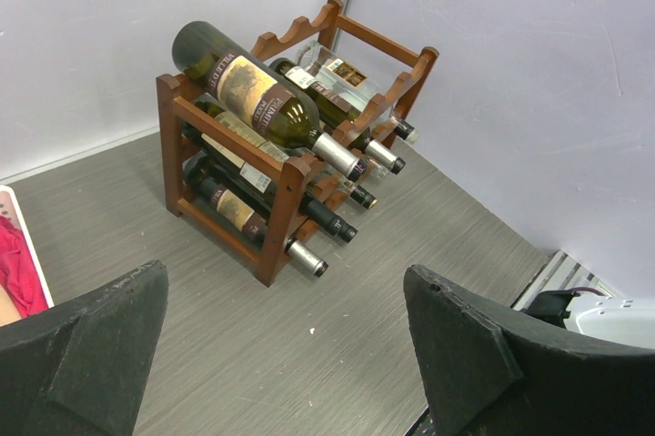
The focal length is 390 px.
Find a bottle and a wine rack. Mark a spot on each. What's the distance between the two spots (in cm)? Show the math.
Bottle: pixel (276, 109), depth ≈ 46.3 cm
Wine rack: pixel (292, 173), depth ≈ 44.1 cm
Gap across the image ≈ 8.0 cm
Depth gap = 46.3 - 44.1 = 2.2 cm
Straight-line distance = sqrt(gap across the image^2 + depth gap^2) = sqrt(8.0^2 + 2.2^2) = 8.3 cm
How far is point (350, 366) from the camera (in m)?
0.588
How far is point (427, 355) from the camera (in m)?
0.120
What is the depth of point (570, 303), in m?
0.537
